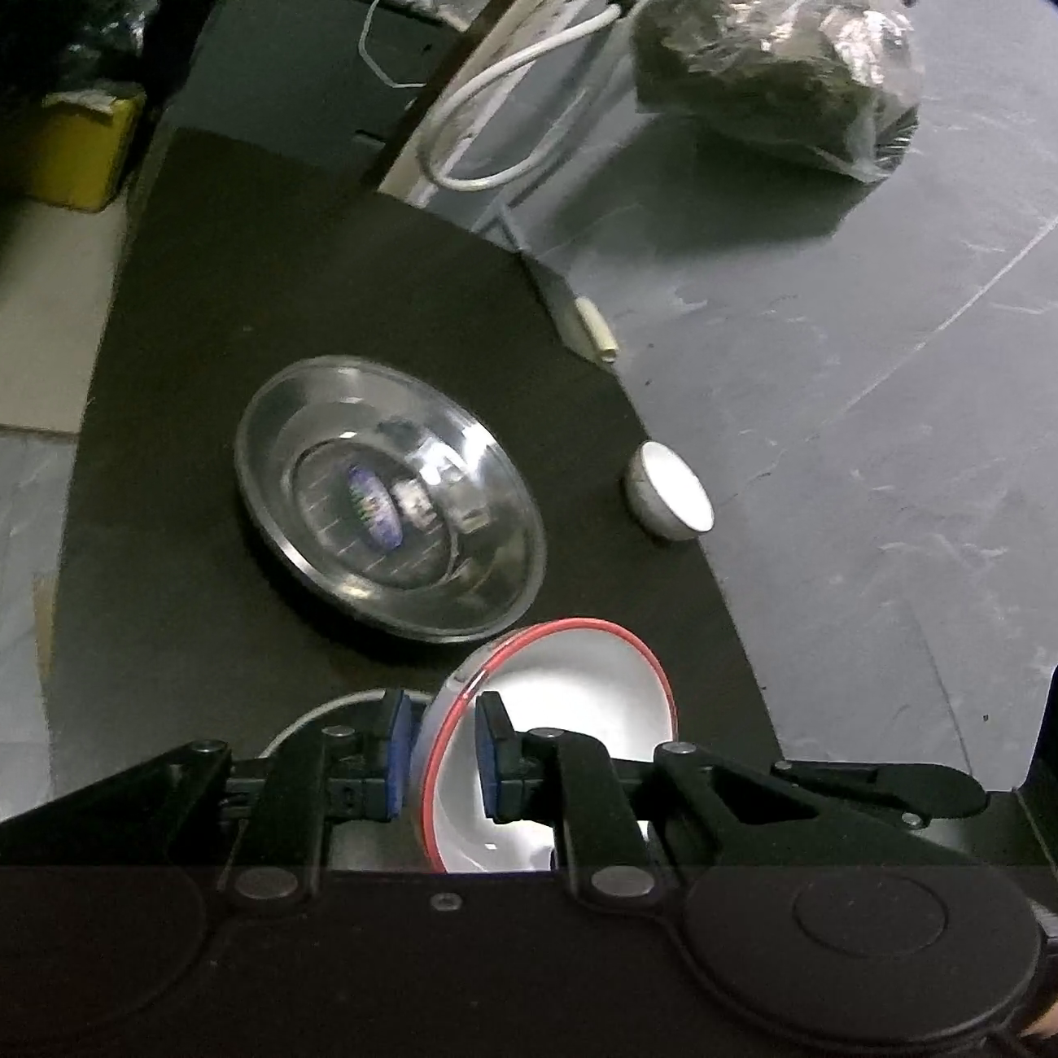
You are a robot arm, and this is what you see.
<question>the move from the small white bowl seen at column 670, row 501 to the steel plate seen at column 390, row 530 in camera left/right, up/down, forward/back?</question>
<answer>0.199 m left, 0.031 m down and 0.149 m back.</answer>
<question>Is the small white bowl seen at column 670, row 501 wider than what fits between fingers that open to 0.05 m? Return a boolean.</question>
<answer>True</answer>
